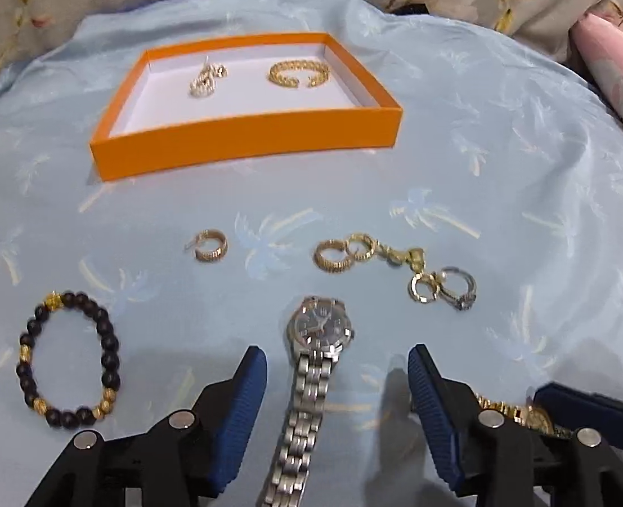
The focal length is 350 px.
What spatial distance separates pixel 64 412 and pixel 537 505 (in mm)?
189

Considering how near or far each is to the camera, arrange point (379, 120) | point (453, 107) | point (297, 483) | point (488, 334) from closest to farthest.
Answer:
point (297, 483) < point (488, 334) < point (379, 120) < point (453, 107)

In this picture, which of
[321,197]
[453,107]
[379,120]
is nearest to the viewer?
[321,197]

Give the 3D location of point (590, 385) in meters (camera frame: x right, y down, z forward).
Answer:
(0.135, 0.064, 0.118)

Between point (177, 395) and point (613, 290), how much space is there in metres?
0.249

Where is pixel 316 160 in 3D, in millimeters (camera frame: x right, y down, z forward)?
(3, -60, 218)

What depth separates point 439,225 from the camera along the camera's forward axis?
0.185m

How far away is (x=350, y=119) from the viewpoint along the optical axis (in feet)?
0.692

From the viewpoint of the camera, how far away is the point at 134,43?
1.108 feet

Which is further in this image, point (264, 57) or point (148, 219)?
point (264, 57)

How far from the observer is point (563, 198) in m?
0.214

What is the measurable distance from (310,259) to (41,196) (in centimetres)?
19.9

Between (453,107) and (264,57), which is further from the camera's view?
(264,57)

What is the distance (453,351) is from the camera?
134 mm

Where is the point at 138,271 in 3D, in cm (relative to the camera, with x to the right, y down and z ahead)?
(-8.4, 0.8, 15.3)

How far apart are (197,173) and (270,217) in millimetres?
64

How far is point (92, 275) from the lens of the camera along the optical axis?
0.149 meters

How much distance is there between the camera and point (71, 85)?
11.99 inches

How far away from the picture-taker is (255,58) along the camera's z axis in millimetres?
340

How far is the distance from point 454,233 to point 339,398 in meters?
0.114

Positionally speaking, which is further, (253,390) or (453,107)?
(453,107)

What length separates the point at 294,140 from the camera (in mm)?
215

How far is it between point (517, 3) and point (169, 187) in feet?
2.183
